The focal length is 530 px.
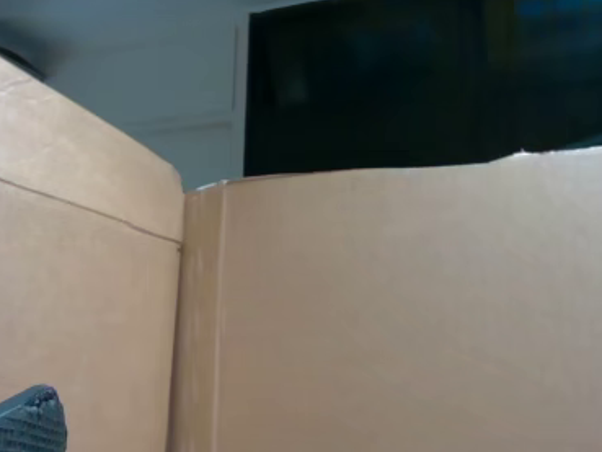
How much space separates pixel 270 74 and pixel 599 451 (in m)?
2.66

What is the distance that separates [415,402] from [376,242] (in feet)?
0.80

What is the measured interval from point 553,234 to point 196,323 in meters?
0.61

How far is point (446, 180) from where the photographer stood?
2.597 ft

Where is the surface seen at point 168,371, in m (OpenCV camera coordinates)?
(-0.233, 0.257, 0.952)

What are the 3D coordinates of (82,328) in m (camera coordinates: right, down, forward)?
(-0.303, 0.143, 0.754)

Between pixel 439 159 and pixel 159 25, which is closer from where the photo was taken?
pixel 439 159

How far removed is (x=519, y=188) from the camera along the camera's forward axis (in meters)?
0.74

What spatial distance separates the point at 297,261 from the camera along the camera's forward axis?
2.878 ft

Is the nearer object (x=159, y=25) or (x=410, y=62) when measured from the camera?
(x=410, y=62)

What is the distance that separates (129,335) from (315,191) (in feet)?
1.23

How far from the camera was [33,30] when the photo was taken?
3.40 meters

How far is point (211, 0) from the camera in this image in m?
3.06

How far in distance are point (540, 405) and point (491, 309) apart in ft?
0.46

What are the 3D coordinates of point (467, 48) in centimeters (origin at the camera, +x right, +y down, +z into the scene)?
(83.5, -89.1, 260.8)

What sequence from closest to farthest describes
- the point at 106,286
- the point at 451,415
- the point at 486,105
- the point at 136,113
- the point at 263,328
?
the point at 451,415 → the point at 106,286 → the point at 263,328 → the point at 486,105 → the point at 136,113

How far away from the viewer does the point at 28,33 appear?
134.55 inches

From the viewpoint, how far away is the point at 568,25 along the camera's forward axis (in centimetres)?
244.4

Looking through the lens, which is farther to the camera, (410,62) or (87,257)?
(410,62)

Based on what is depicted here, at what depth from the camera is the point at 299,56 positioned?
9.656ft

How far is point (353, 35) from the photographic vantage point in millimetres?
2843

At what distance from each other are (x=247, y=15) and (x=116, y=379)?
269.8cm

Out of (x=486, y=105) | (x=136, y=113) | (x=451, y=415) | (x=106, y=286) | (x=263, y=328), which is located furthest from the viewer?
(x=136, y=113)
